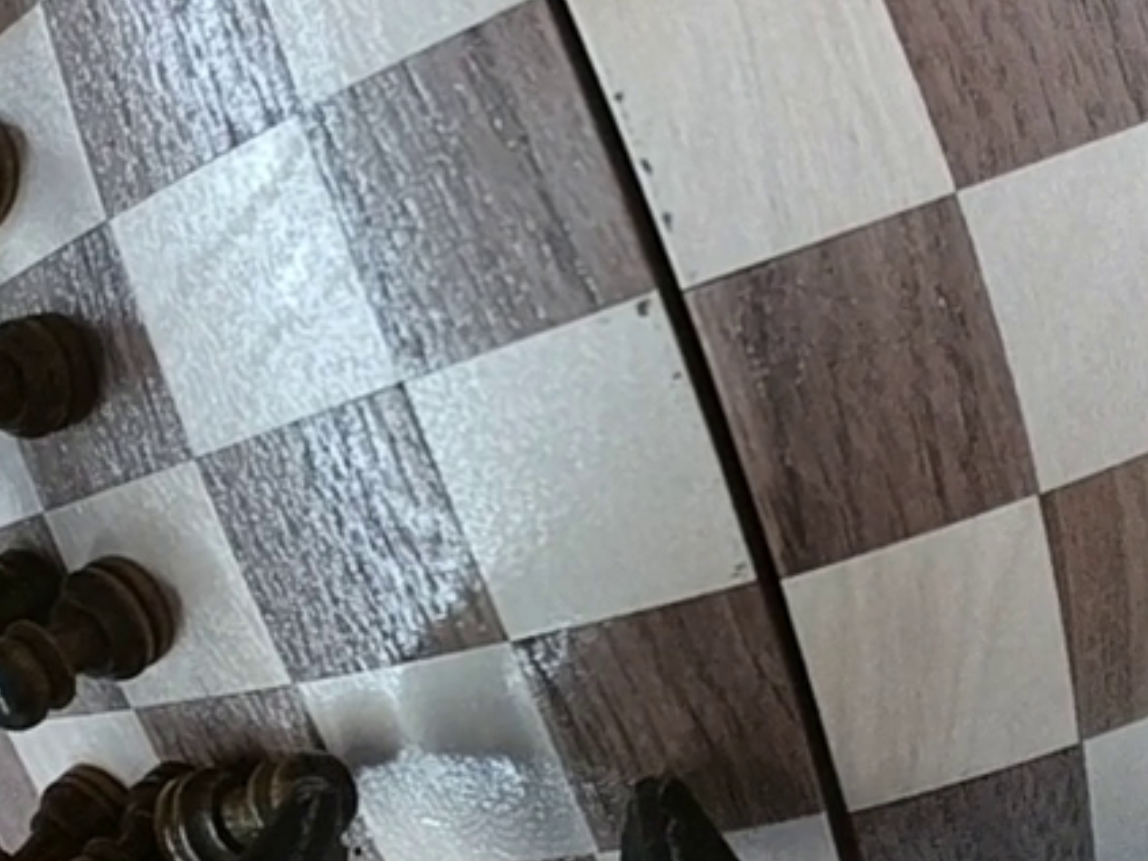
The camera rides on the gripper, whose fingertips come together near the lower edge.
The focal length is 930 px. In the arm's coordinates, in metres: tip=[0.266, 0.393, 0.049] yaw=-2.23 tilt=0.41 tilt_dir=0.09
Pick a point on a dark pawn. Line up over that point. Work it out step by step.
Dark pawn: at (112, 620)
Spot straight below the gripper: (506, 780)
Gap right in the picture ≈ -0.048 m
Gap up in the picture ≈ 0.017 m
Picture right, in the arm's axes = (cos(yaw), sin(yaw)) = (cos(-2.23), sin(-2.23)) = (-0.612, -0.790)
Picture up, in the arm's axes = (-sin(yaw), cos(yaw)) = (0.790, -0.612)
Move = gap right × picture right + gap up × picture up = -0.048 × (-0.612, -0.790) + 0.017 × (0.790, -0.612) = (0.043, 0.028) m
Goal = tip + move = (0.266, 0.393) + (0.043, 0.028) = (0.309, 0.421) m
Length of the move = √(0.043² + 0.028²) = 0.051 m
Lined up to begin with (within 0.02 m)? 0.051 ≥ 0.02, so no
